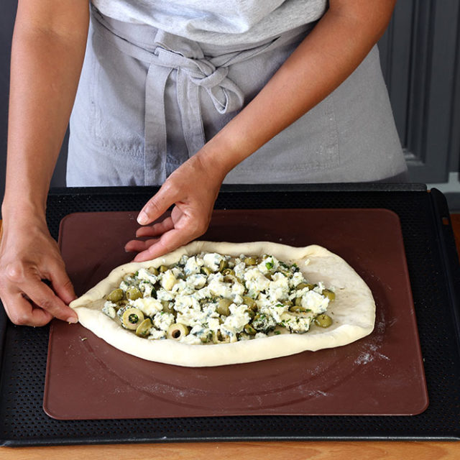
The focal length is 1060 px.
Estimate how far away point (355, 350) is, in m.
1.106
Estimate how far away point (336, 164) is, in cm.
130.1
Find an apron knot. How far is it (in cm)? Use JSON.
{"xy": [205, 78], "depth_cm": 121.1}
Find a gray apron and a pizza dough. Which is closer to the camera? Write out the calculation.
Gray apron: at (202, 96), depth ~ 124.3 cm
Pizza dough: at (247, 351), depth ~ 108.8 cm
Depths: 108.8 < 124.3
Closer: pizza dough
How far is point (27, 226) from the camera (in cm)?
113.1
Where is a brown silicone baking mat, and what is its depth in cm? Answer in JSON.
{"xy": [247, 384], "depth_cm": 107.7}
